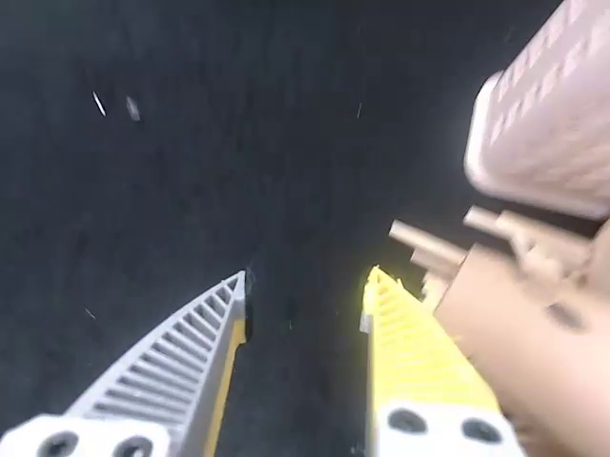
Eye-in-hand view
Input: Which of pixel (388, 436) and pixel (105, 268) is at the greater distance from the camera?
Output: pixel (105, 268)
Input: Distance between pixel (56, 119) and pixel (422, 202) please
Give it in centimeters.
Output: 21.6 cm
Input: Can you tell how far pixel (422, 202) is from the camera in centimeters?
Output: 24.5 cm
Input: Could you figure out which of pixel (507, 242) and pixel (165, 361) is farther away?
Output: pixel (507, 242)
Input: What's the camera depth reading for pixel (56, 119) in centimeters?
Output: 25.3 cm
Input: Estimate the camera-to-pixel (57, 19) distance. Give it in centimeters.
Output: 26.7 cm
